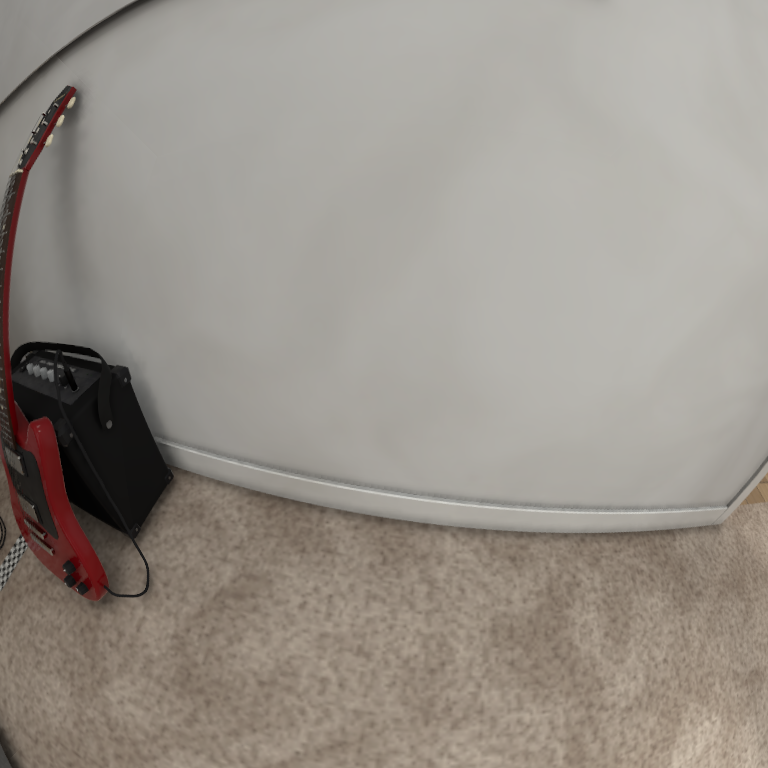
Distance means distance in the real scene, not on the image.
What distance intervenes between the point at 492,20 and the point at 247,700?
1.018 meters

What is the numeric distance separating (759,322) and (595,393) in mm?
394

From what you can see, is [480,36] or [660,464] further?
[660,464]

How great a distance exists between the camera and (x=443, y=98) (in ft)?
0.920

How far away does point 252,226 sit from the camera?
0.397m

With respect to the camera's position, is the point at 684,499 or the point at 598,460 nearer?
the point at 598,460

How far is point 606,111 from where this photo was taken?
24.5 centimetres

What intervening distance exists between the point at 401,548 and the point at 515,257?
58.4 cm

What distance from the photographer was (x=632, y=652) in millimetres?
407

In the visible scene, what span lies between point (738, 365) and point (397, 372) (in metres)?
0.665

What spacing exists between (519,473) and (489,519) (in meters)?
0.147

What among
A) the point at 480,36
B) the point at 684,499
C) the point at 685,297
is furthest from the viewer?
the point at 684,499

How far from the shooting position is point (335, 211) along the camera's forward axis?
37.7 cm

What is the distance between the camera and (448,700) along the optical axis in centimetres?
38.5

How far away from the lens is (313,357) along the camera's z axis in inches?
19.93

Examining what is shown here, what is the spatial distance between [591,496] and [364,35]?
893 mm

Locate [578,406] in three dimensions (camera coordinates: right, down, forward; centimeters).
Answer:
(32.1, 3.7, 49.1)

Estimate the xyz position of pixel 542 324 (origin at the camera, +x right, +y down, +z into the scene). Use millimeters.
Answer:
(219, -82, 424)

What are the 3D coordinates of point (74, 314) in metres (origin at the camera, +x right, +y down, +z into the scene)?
(-0.700, -0.157, 0.521)

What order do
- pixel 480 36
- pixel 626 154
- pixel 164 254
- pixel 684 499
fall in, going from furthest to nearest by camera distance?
pixel 684 499, pixel 164 254, pixel 626 154, pixel 480 36

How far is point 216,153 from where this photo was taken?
0.338m

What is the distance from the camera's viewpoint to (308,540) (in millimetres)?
640

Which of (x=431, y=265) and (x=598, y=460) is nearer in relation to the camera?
(x=431, y=265)
